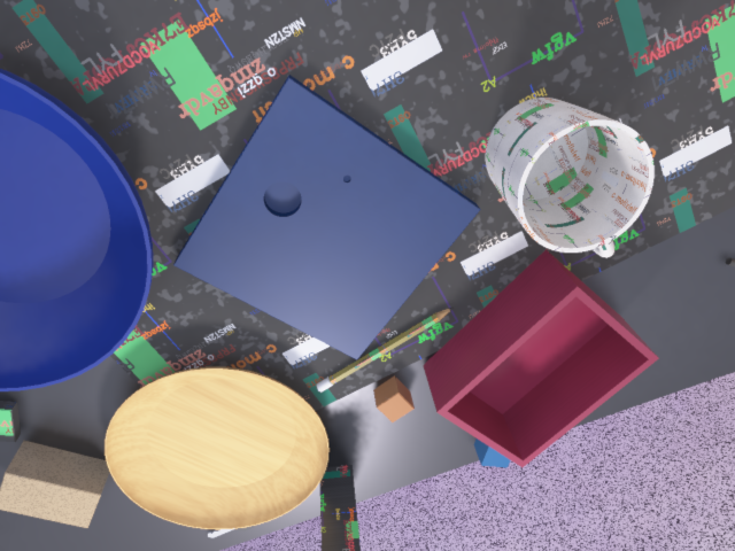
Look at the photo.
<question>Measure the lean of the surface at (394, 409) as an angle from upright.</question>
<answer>90°.</answer>
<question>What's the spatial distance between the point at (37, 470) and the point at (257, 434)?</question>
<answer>19.0cm.</answer>
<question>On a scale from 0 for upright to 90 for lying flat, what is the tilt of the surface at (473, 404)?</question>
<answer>0°.</answer>
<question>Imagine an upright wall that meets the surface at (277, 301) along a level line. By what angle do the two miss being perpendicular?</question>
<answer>0°.</answer>
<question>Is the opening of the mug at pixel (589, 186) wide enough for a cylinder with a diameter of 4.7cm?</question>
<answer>Yes.</answer>
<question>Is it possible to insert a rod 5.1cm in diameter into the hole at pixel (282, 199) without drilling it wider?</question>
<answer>No.</answer>
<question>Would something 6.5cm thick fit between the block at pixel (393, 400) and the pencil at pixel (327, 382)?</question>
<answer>No.</answer>
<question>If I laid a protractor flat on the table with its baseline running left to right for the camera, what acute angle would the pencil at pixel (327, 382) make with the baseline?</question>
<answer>34°.</answer>
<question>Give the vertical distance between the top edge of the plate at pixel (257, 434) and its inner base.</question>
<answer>2.4cm.</answer>
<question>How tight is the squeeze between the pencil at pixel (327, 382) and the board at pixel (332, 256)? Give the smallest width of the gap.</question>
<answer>0.6cm.</answer>
